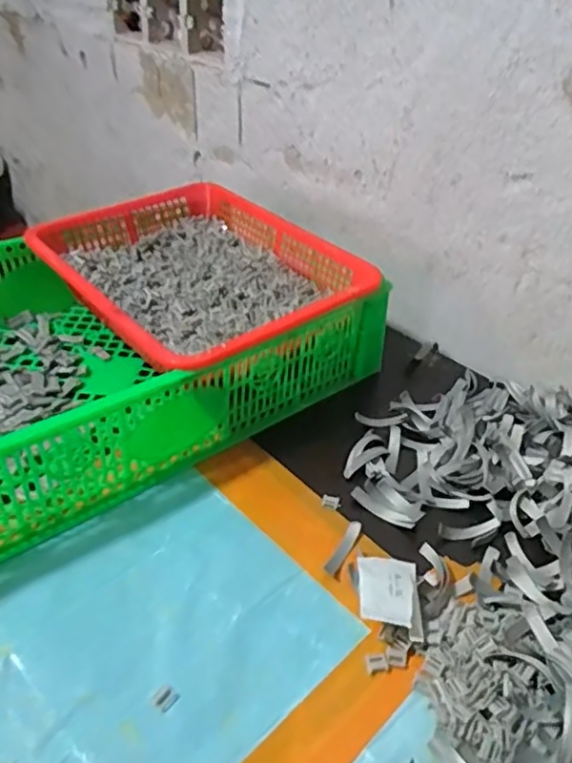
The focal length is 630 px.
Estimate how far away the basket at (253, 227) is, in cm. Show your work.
Opposite edges: (25, 233), (380, 283)
Physical size ≈ 35.6 cm
Size in pixels = √((380 − 25)² + (283 − 233)²) = 359 px
Distance from the camera = focal length × physical size / size in pixels = 630 × 35.6 / 359 = 62.5 cm
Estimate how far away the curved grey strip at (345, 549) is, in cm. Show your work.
Opposite edges: (360, 522), (328, 574)
Physical size ≈ 4.5 cm
Size in pixels = √((360 − 328)² + (574 − 522)²) = 61 px
Distance from the camera = focal length × physical size / size in pixels = 630 × 4.5 / 61 = 46.5 cm
